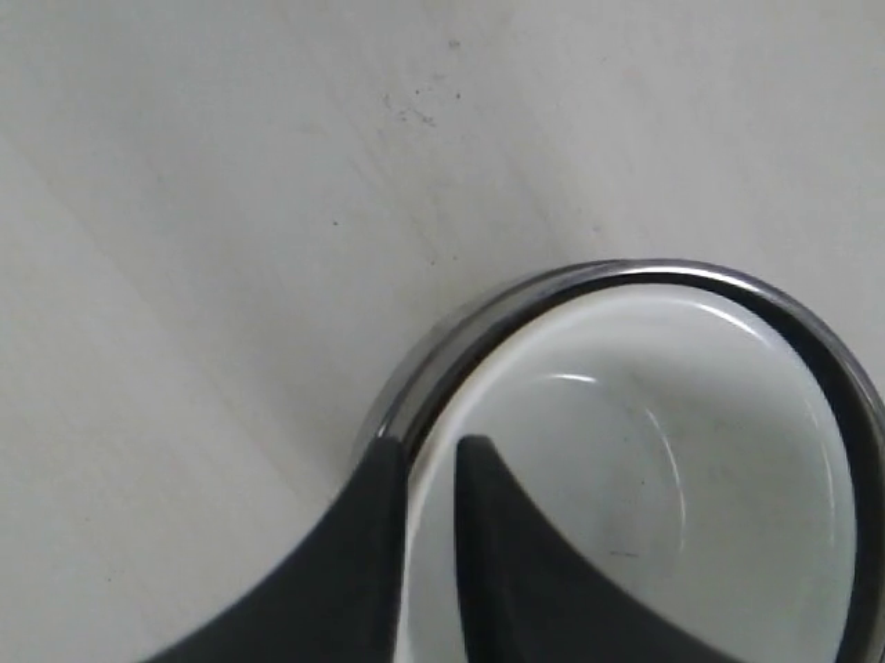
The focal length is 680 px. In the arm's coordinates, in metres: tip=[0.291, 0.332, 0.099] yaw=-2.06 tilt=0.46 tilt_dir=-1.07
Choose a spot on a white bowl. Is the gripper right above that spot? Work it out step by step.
White bowl: pixel (658, 420)
Spot straight below the gripper: (351, 409)
Offset right in the picture ~ 0.090 m
Offset up in the picture ~ -0.001 m
Picture right, in the arm's axes = (cos(yaw), sin(yaw)) = (cos(-2.06), sin(-2.06)) = (-0.470, -0.883)
Picture up, in the arm's axes = (-sin(yaw), cos(yaw)) = (0.883, -0.470)
Move = offset right * picture right + offset up * picture up = 0.090 * (-0.470, -0.883) + (-0.001) * (0.883, -0.470) = (-0.043, -0.079) m
Target = tip + move = (0.291, 0.332) + (-0.043, -0.079) = (0.248, 0.253) m
Distance to move = sqrt((-0.043)**2 + (-0.079)**2) = 0.090 m
Lined up (within 0.02 m)? 0.090 >= 0.02, so no
